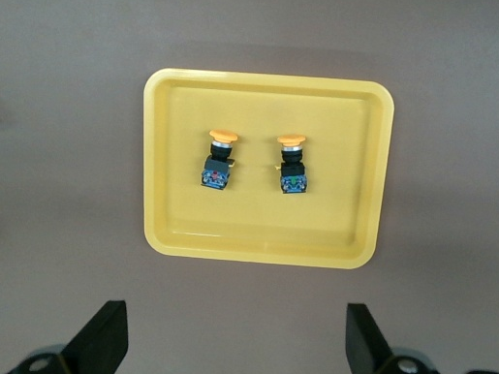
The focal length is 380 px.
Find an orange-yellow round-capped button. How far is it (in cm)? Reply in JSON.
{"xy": [223, 136], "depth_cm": 51.0}
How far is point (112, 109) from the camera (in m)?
0.54
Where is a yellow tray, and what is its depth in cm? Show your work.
Location: (325, 227)
Endpoints: (144, 160), (384, 176)
Apparent size = sqrt((384 - 144)^2 + (176 - 160)^2) = 241 px
True size ≈ 33.2 cm
Depth = focal length * true size / apparent size = 380 * 33.2 / 241 = 52.3 cm
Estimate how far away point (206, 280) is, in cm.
58.7
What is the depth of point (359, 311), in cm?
13.8
